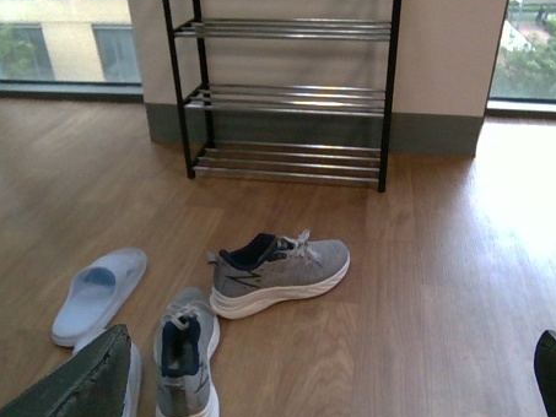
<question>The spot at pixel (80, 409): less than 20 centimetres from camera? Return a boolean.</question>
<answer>true</answer>
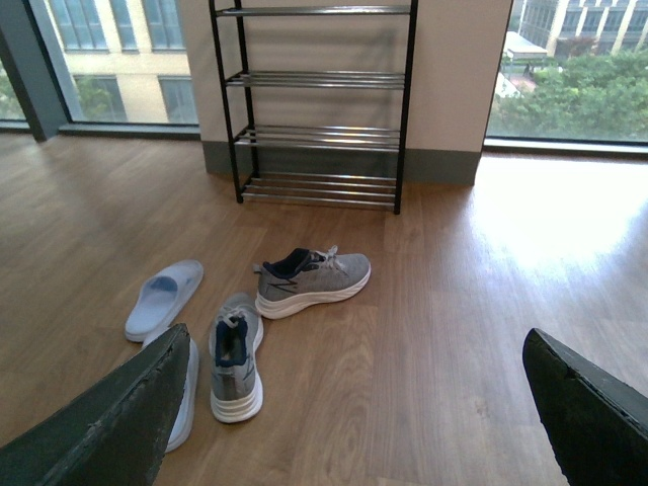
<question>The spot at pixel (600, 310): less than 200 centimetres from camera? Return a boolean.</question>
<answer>true</answer>
